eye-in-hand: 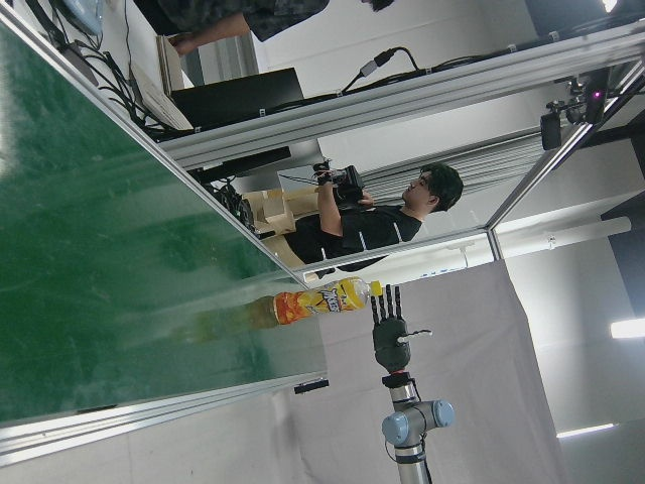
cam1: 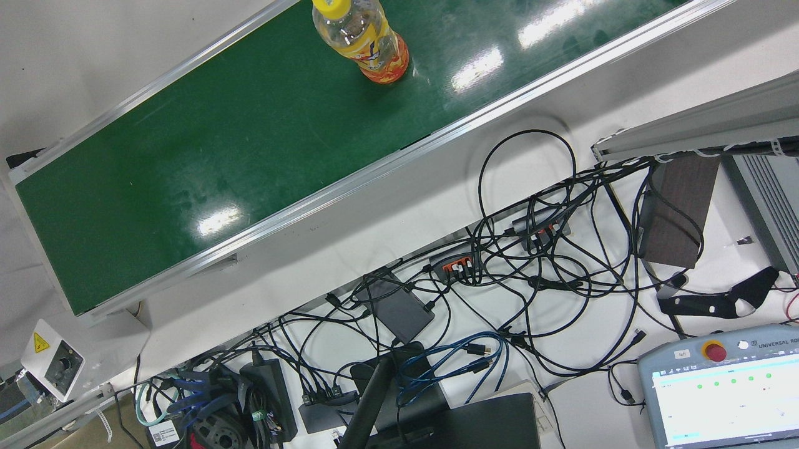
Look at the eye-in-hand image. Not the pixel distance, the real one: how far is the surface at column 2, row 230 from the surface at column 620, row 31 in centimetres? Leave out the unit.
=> 84.5
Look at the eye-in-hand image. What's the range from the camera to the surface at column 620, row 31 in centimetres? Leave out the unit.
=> 71.3
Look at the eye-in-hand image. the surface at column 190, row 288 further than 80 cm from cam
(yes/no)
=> no
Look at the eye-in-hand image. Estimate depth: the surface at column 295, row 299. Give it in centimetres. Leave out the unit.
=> 103.0
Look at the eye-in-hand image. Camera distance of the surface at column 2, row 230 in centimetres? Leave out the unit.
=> 23.9
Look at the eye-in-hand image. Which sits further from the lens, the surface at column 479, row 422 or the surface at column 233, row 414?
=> surface at column 479, row 422
